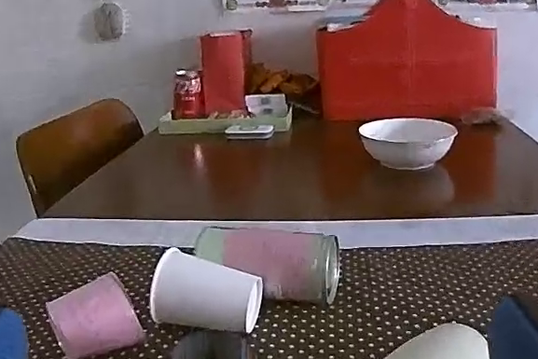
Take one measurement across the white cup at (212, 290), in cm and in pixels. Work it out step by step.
Physical span ≈ 10.0 cm
Endpoints: (151, 283), (262, 297)
Span in pixels = √((262 - 151)² + (297 - 283)²) = 112 px
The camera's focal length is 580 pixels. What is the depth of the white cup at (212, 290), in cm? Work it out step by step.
Depth = focal length × physical span / span in pixels = 580 × 10.0 / 112 = 51.8 cm
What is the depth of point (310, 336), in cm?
50.1
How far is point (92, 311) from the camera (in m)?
0.463
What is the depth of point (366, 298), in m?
0.554
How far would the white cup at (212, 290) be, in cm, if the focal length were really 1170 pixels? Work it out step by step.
Depth = focal length × physical span / span in pixels = 1170 × 10.0 / 112 = 104.5 cm
